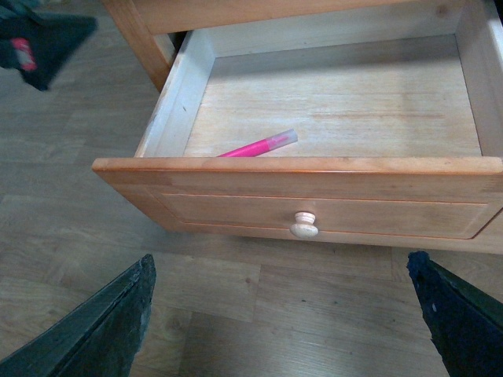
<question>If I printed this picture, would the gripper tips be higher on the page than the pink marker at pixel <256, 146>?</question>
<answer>No.</answer>
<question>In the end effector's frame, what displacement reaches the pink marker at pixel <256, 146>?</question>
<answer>0.1 inches to the left, then 2.6 inches down, then 10.5 inches forward.</answer>
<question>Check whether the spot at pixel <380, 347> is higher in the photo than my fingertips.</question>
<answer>No.</answer>
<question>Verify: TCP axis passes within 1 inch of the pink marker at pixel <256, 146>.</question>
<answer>No.</answer>
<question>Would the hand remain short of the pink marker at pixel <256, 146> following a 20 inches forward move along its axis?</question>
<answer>No.</answer>
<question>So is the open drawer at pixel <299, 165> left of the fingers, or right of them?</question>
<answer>Right.</answer>
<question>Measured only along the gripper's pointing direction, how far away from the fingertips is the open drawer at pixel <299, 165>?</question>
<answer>5.0 inches.</answer>
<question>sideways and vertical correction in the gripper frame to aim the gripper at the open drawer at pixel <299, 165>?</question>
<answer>1.0 inches to the right, then 1.0 inches down.</answer>
